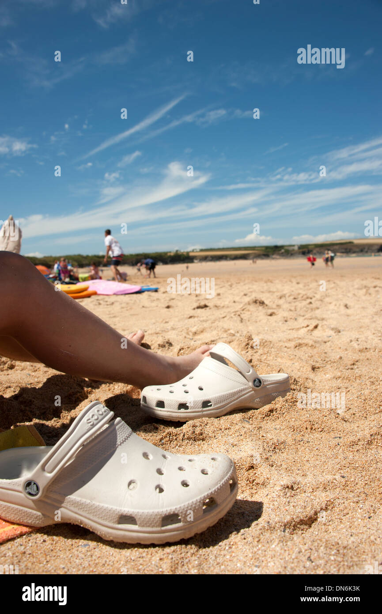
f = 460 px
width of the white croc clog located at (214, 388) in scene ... 4.2 inches
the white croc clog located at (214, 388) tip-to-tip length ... 9.8 inches
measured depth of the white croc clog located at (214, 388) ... 29.7 inches
